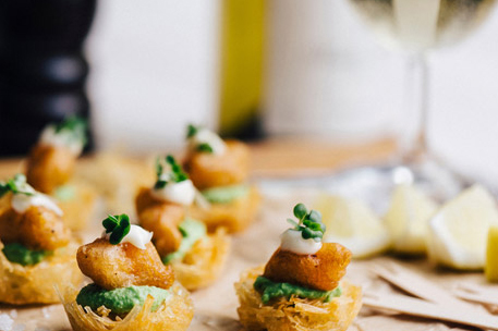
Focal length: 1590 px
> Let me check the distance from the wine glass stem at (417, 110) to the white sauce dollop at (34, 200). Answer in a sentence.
The straight-line distance between the wine glass stem at (417, 110) and the white sauce dollop at (34, 200) is 27.8 centimetres.
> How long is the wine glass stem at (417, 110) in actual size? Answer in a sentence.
The longest visible dimension of the wine glass stem at (417, 110) is 6.4 centimetres.
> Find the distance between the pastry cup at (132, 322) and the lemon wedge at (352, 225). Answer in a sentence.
The direct distance between the pastry cup at (132, 322) and the lemon wedge at (352, 225) works out to 18.4 centimetres.
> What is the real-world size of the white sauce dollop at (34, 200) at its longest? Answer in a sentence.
Physically, the white sauce dollop at (34, 200) is about 2.3 centimetres in length.
